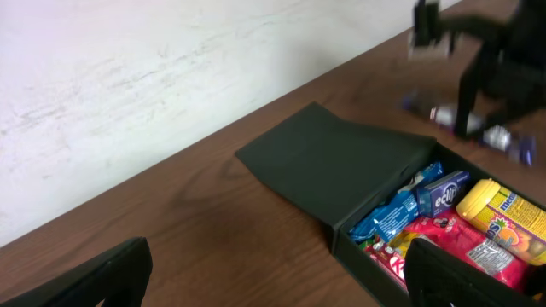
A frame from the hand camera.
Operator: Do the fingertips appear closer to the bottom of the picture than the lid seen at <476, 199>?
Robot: Yes.
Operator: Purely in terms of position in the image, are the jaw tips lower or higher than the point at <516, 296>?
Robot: The jaw tips are higher in the image.
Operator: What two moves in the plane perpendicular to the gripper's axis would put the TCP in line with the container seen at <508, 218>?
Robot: Go 26 cm right and 12 cm down.
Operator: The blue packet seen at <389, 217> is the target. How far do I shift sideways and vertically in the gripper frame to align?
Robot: Shift 15 cm right and 16 cm down.
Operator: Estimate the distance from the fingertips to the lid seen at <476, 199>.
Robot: Around 33 cm, I'd say.
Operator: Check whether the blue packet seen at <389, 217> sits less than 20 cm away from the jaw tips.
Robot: No
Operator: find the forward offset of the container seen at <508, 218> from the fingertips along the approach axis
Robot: Looks like 17 cm.
